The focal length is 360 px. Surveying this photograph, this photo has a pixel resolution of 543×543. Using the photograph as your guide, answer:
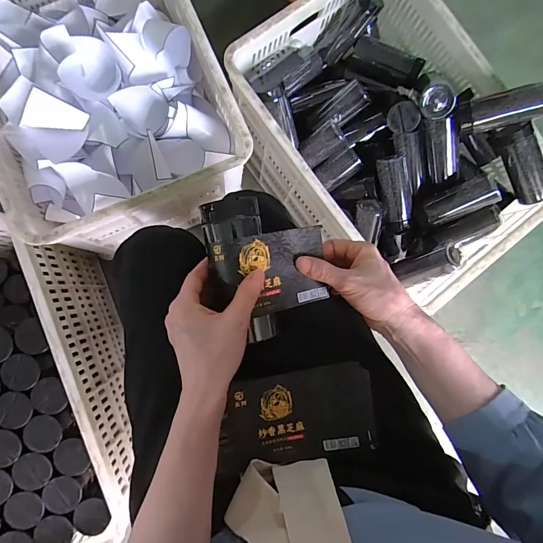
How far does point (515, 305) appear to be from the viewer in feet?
3.360

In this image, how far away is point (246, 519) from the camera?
13.56 inches

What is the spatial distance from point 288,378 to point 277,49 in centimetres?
64.5

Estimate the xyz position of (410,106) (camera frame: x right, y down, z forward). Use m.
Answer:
(0.268, -0.319, 0.701)

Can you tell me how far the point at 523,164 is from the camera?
696 mm

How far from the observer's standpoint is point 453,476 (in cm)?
41.1

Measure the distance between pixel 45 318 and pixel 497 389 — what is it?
2.126 feet

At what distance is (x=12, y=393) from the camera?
0.624 meters

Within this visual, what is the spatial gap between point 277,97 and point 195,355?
542 mm

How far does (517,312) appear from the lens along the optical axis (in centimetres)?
102.5

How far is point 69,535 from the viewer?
2.021 ft

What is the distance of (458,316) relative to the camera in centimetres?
111.4

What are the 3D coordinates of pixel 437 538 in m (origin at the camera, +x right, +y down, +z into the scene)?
(0.122, 0.196, 0.267)

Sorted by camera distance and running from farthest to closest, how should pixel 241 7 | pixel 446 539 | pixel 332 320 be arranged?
pixel 241 7
pixel 332 320
pixel 446 539

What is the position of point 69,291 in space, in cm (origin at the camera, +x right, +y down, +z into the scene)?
(-40.5, 4.0, 72.8)

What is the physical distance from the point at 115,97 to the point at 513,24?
3.949 feet

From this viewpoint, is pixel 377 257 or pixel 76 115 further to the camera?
pixel 76 115

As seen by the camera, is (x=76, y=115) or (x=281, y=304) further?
(x=76, y=115)

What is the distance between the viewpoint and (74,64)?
0.648 meters

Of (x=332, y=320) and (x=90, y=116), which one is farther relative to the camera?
(x=90, y=116)

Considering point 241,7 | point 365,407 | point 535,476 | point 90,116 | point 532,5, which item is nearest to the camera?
point 535,476

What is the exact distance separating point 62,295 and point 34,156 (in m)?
0.253

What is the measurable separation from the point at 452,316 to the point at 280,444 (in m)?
0.904
